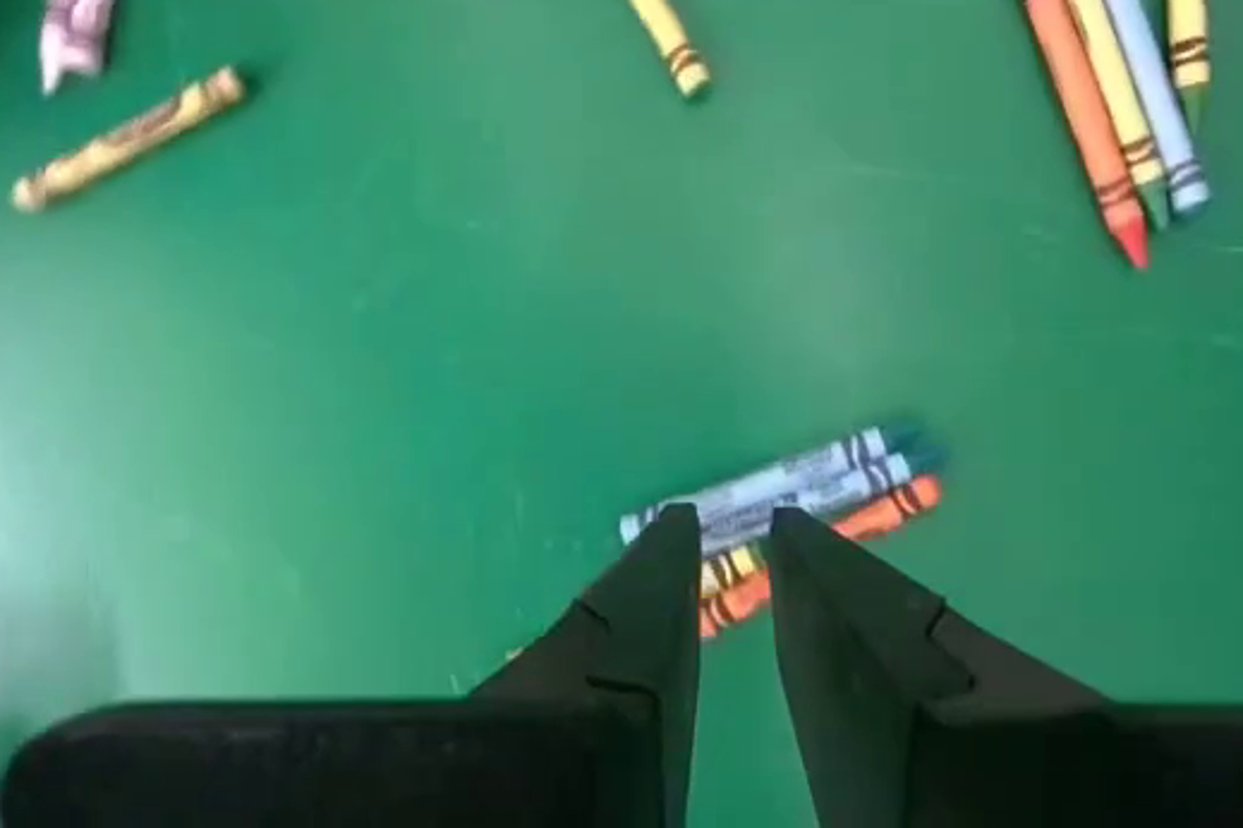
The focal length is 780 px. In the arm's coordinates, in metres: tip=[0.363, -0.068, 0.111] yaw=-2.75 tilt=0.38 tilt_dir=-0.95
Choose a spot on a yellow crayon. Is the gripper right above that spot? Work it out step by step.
Yellow crayon: pixel (688, 70)
Spot straight below the gripper: (738, 480)
Error right in the image ≈ -0.013 m
Error up in the image ≈ 0.112 m
Image right, in the arm's axes = (cos(yaw), sin(yaw)) = (cos(-2.75), sin(-2.75)) = (-0.924, -0.382)
Image up, in the arm's axes = (-sin(yaw), cos(yaw)) = (0.382, -0.924)
Move = error right · image right + error up · image up = -0.013 · (-0.924, -0.382) + 0.112 · (0.382, -0.924) = (0.055, -0.099) m
Goal = tip + move = (0.363, -0.068) + (0.055, -0.099) = (0.418, -0.167) m
Length of the move = √(0.055² + (-0.099)²) = 0.113 m
Lined up (within 0.02 m)? 0.113 ≥ 0.02, so no
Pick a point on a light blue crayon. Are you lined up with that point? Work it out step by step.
Light blue crayon: pixel (1134, 34)
Spot straight below the gripper: (738, 480)
Error right in the image ≈ 0.105 m
Error up in the image ≈ 0.118 m
Image right, in the arm's axes = (cos(yaw), sin(yaw)) = (cos(-2.75), sin(-2.75)) = (-0.924, -0.382)
Image up, in the arm's axes = (-sin(yaw), cos(yaw)) = (0.382, -0.924)
Move = error right · image right + error up · image up = 0.105 · (-0.924, -0.382) + 0.118 · (0.382, -0.924) = (-0.052, -0.149) m
Goal = tip + move = (0.363, -0.068) + (-0.052, -0.149) = (0.311, -0.217) m
Length of the move = √((-0.052)² + (-0.149)²) = 0.158 m
Lined up (within 0.02 m)? 0.158 ≥ 0.02, so no
